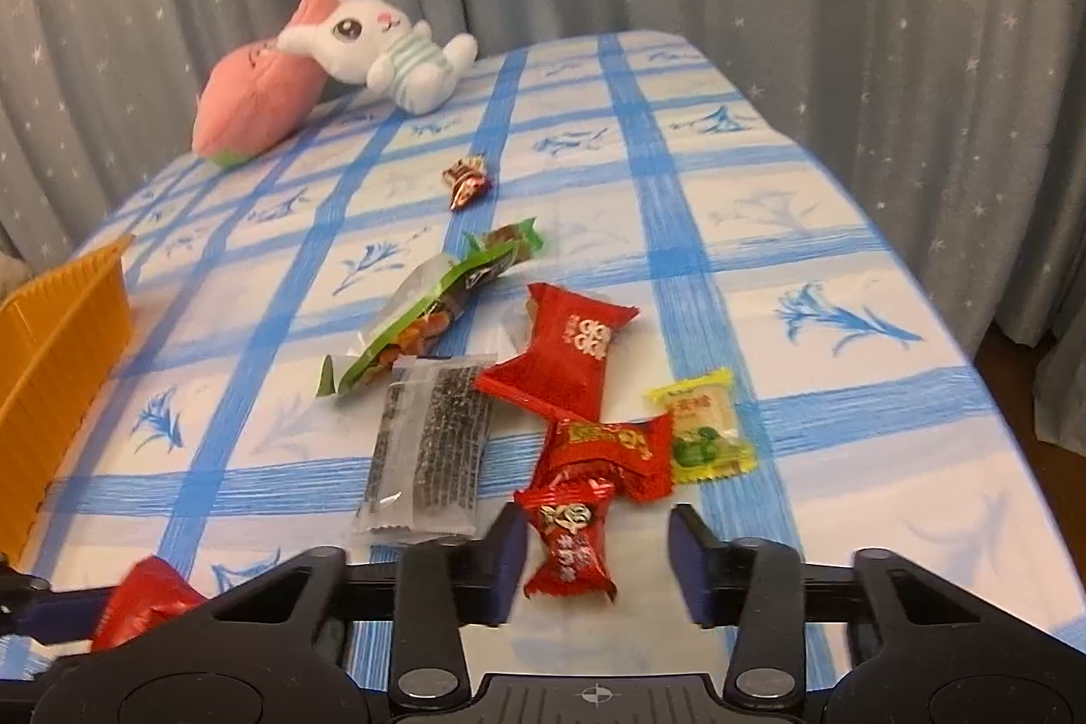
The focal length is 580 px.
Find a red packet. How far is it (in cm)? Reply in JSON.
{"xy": [607, 455], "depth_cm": 18.2}
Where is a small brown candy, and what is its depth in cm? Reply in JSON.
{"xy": [466, 178], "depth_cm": 35.8}
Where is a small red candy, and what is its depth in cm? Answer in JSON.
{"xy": [570, 538], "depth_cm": 16.2}
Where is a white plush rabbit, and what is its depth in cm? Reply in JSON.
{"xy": [380, 48], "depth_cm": 46.2}
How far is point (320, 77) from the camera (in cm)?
52.6
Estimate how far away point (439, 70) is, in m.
0.477
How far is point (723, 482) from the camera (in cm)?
18.9
